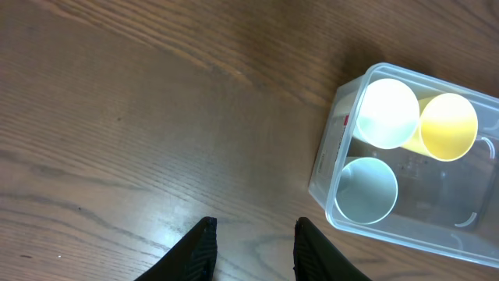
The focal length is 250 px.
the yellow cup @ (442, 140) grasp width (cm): 7.0
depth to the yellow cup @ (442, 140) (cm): 29.4
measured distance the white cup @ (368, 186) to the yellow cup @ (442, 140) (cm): 10.0
